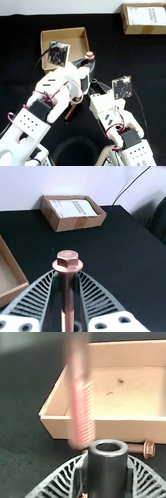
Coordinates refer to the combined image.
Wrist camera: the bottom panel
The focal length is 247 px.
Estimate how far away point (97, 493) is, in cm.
11.9
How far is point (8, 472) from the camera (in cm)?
31.7
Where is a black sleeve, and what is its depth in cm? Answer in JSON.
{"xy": [107, 485], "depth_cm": 11.6}
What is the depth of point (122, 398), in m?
0.362
